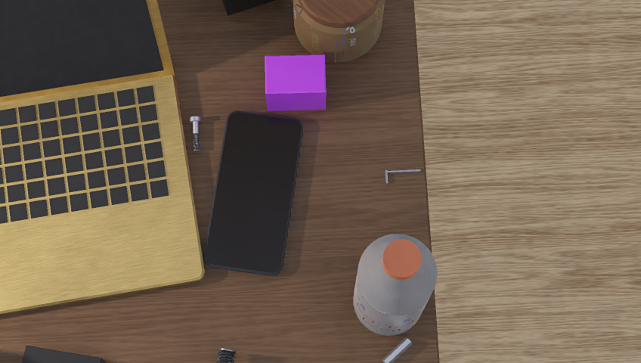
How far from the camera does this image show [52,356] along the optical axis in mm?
1093

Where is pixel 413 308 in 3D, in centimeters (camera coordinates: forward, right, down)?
(100.0, 7.6, 10.4)

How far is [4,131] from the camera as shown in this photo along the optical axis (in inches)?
45.93

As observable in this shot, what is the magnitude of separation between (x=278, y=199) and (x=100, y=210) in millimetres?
167

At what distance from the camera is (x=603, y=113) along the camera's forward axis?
84.75 inches

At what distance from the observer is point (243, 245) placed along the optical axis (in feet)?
3.748

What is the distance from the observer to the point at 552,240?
2092 mm

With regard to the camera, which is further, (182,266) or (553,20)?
(553,20)

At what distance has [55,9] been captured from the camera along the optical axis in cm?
108.0

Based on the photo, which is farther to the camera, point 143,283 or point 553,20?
point 553,20

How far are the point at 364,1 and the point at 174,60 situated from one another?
0.208 metres

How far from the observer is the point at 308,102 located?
1.164 metres

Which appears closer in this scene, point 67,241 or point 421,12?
point 67,241

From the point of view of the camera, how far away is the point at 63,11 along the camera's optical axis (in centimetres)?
108.4

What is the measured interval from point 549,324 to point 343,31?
1068 millimetres

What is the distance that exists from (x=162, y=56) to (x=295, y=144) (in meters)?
0.151

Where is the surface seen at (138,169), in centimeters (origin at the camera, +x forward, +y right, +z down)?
(115.7, -17.2, -1.2)
